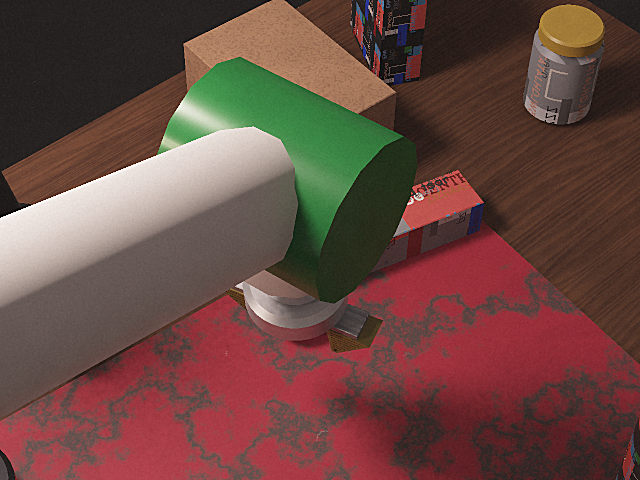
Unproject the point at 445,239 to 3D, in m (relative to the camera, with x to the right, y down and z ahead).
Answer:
(0.103, 0.000, 1.065)

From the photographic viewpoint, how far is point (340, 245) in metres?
0.70

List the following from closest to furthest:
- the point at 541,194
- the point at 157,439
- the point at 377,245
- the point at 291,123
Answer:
the point at 291,123, the point at 377,245, the point at 157,439, the point at 541,194

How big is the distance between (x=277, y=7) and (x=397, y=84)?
0.14m

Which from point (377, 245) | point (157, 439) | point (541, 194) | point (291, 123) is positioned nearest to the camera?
point (291, 123)

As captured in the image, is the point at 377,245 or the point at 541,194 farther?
the point at 541,194

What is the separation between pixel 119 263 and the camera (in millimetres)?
572

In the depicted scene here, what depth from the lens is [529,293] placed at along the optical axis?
103.9 cm

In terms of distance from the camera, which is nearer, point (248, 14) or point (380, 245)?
point (380, 245)

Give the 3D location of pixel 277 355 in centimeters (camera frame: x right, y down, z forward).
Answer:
(-3.3, 8.9, 99.5)

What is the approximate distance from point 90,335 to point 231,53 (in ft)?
1.88

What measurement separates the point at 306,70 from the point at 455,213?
175mm

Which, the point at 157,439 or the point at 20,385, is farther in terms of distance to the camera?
the point at 157,439

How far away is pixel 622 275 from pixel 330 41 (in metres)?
0.31

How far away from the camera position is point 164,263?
59.4 centimetres

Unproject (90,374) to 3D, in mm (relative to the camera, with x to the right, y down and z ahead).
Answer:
(-173, 102, 980)

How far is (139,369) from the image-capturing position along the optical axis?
38.74 inches

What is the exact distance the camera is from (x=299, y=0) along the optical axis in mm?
2551

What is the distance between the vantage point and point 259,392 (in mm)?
972

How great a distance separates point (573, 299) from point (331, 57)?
0.28 meters

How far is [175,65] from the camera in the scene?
242.1 cm

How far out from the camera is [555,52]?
1106 mm

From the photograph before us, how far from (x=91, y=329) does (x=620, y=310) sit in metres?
0.58
